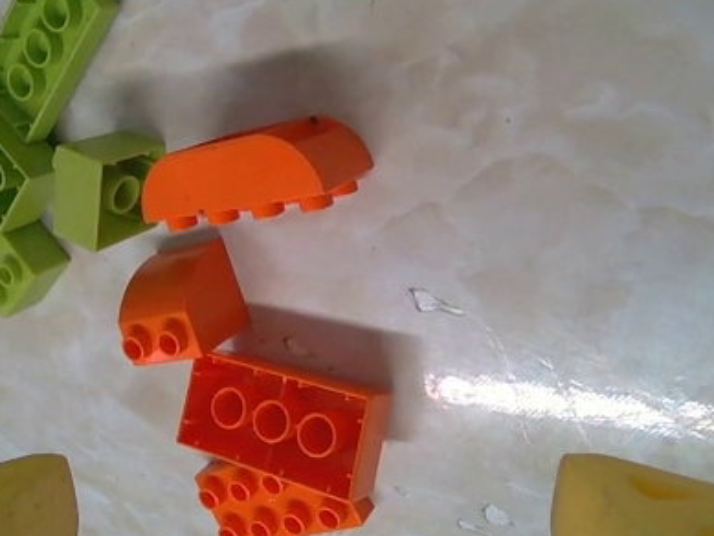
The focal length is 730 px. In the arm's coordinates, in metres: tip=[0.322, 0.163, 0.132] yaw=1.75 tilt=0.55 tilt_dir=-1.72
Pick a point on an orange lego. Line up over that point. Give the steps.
Orange lego: at (307, 162)
Where the gripper would land: (536, 237)
Error right in the image: about -0.052 m
Error up in the image: about 0.022 m
Image right, in the arm's axes = (cos(yaw), sin(yaw)) = (cos(1.75), sin(1.75)) = (-0.178, 0.984)
Image up, in the arm's axes = (-sin(yaw), cos(yaw)) = (-0.984, -0.178)
Move = error right * image right + error up * image up = -0.052 * (-0.178, 0.984) + 0.022 * (-0.984, -0.178) = (-0.012, -0.055) m
Goal = tip + move = (0.322, 0.163) + (-0.012, -0.055) = (0.310, 0.108) m
Distance to move = sqrt((-0.012)^2 + (-0.055)^2) = 0.056 m
Lined up already (within 0.02 m)? 0.056 >= 0.02, so no
